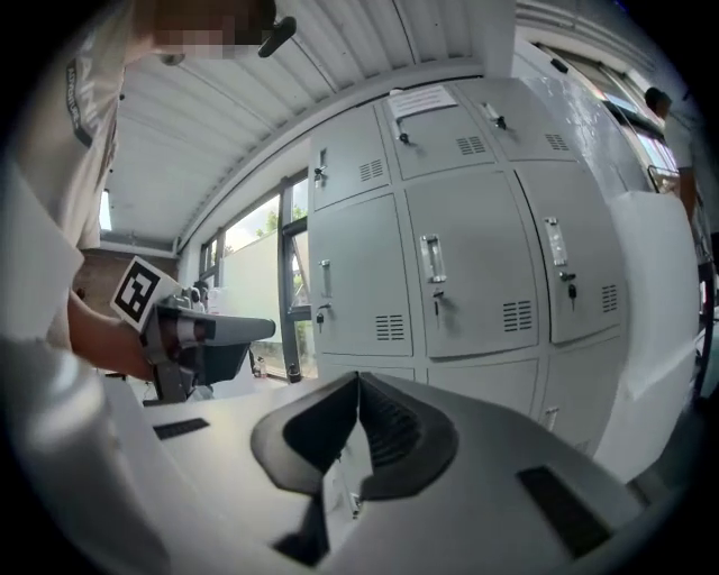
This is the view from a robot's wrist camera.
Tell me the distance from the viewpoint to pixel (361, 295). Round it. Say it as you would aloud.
Forty-three centimetres.
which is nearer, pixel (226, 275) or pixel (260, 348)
Pixel (260, 348).
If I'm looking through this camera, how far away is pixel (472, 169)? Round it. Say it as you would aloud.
Thirty-three centimetres.
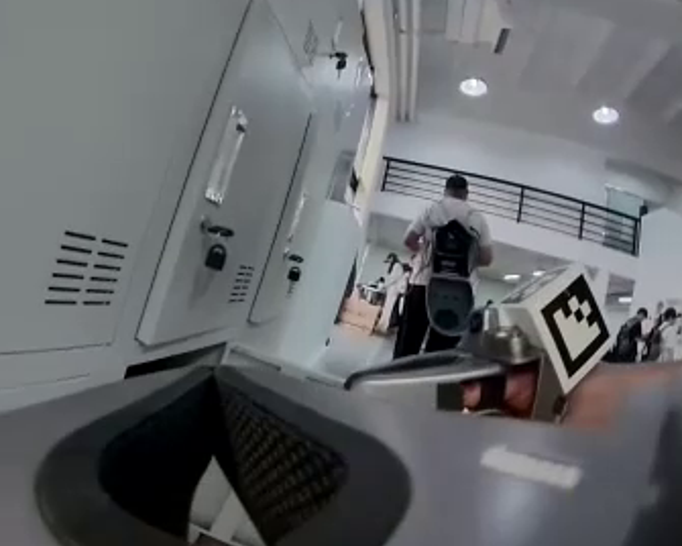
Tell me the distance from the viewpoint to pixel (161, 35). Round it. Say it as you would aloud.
Seventeen centimetres.
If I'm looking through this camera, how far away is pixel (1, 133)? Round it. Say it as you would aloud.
Nine centimetres.
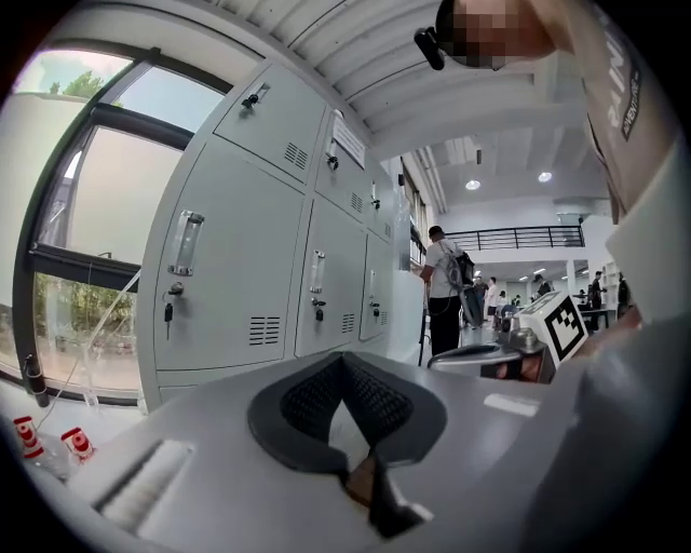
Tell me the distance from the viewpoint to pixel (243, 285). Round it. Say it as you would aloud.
Twenty-nine centimetres.
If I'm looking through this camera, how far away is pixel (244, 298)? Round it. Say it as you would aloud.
Twenty-nine centimetres.
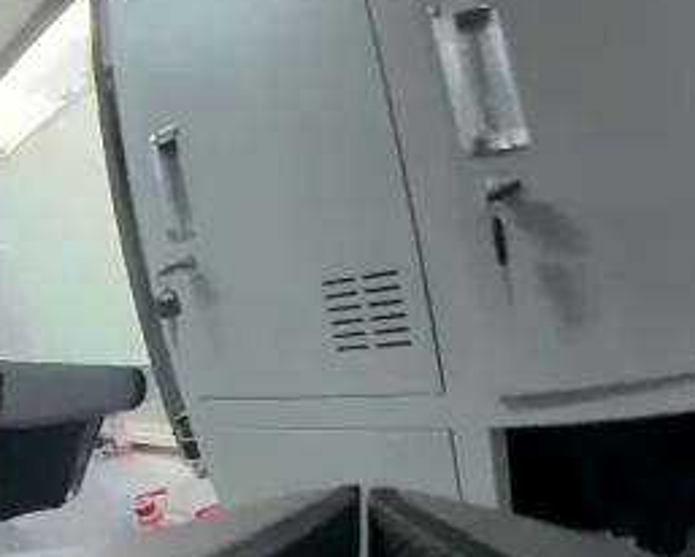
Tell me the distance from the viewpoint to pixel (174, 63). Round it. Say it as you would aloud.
Thirty-five centimetres.
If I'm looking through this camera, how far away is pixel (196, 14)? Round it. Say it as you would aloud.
Thirty-four centimetres.
